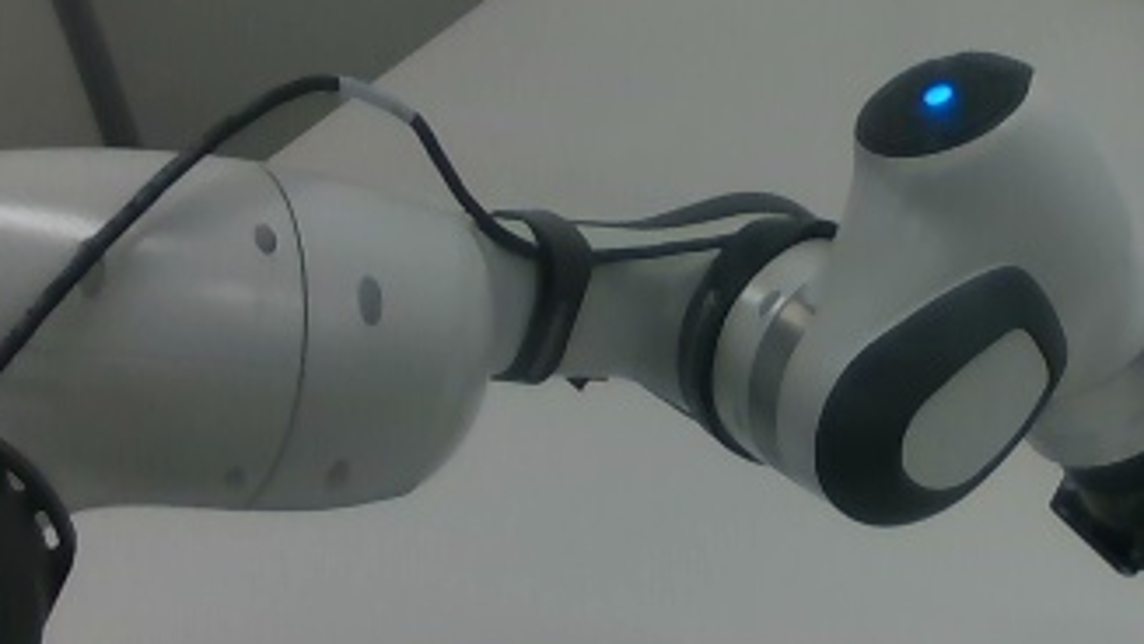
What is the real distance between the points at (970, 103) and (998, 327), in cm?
8.3
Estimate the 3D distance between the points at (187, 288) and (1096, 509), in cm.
44.5
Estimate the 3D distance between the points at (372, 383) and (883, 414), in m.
0.207
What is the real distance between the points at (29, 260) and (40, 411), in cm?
4.2
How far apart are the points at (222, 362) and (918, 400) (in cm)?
26.1
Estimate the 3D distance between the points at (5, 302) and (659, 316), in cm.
30.9
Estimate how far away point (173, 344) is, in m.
0.604
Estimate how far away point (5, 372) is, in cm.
58.3
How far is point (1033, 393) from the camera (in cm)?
80.2
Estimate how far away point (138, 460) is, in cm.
61.5
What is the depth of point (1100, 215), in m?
0.810
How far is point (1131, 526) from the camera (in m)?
0.923
